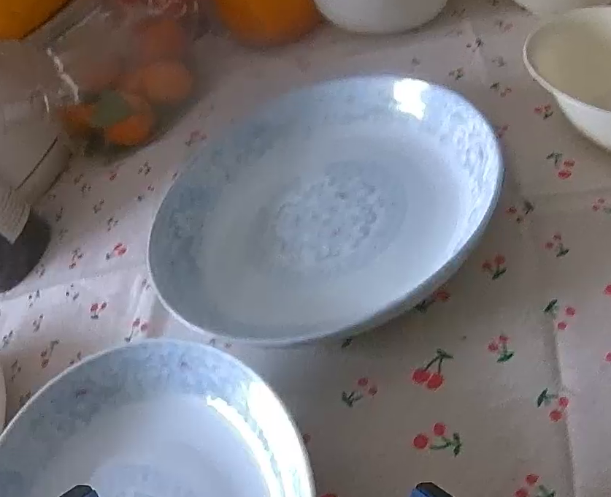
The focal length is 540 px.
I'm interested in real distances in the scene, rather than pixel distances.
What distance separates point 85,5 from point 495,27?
0.944 feet

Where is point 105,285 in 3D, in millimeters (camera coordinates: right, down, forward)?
(-119, 19, 311)

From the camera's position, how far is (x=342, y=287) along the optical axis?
0.238 meters

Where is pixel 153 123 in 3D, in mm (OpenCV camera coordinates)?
(-114, -100, 404)

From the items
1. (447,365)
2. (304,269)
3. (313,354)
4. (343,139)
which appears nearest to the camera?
(447,365)

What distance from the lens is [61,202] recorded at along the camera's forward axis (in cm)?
41.0

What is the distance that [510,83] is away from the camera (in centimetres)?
30.1

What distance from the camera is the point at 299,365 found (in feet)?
0.736

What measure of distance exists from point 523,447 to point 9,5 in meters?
0.390

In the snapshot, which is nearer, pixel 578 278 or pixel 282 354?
pixel 578 278

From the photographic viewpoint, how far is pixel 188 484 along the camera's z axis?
195 millimetres

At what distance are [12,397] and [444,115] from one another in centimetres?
29.0

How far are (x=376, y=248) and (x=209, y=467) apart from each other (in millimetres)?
119

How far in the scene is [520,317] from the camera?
0.203m

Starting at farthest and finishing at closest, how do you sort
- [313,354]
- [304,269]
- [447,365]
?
[304,269] > [313,354] > [447,365]

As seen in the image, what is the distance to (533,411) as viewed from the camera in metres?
0.175

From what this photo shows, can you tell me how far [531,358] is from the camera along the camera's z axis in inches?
7.45

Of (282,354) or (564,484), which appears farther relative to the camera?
(282,354)

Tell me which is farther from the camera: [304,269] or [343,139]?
[343,139]

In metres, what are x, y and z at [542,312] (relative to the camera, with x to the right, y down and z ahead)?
(0.094, 0.021, 0.200)

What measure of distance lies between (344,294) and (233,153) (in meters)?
0.124

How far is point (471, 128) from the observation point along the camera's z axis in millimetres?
248

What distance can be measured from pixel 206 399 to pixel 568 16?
0.275m
